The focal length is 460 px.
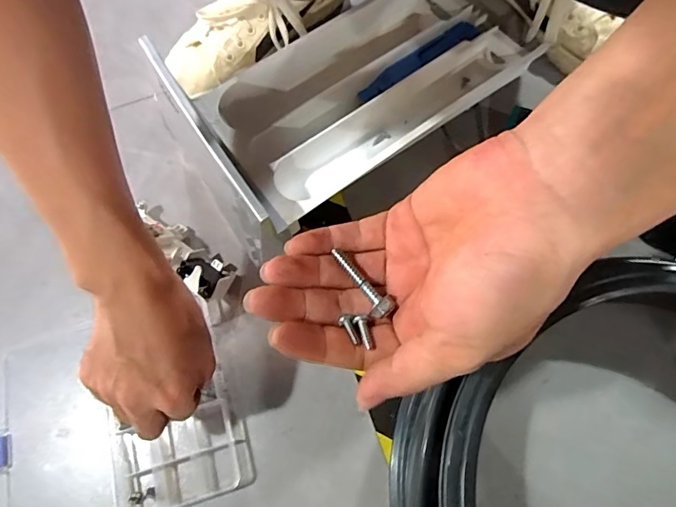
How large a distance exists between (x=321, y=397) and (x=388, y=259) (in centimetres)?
22.3

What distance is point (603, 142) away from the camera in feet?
0.49

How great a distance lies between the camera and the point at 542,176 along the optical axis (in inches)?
6.18

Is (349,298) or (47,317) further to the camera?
(47,317)

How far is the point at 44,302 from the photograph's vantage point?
456 mm

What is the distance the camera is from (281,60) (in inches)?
17.27

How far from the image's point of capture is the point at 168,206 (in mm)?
480

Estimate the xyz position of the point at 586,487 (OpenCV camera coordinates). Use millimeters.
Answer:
(197, 184, 367)

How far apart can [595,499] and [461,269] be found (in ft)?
1.04

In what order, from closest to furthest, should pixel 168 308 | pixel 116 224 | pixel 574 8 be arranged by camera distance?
1. pixel 116 224
2. pixel 168 308
3. pixel 574 8

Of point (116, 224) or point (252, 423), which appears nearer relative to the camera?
point (116, 224)

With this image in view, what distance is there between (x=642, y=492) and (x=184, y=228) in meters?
0.46

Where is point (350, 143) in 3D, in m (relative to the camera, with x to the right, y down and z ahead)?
(0.012, -0.102, 0.426)

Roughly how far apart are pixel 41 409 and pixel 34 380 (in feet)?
0.09

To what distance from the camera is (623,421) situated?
38.2cm

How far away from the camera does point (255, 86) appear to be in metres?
0.44

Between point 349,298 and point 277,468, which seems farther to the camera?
point 277,468

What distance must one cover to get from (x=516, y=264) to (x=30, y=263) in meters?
0.48

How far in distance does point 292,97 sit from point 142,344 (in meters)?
0.29

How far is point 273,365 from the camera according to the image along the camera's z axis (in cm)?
41.4

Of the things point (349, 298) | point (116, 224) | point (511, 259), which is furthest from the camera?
point (116, 224)

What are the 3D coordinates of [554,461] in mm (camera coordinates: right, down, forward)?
(175, 167, 375)

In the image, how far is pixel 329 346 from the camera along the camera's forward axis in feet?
0.69
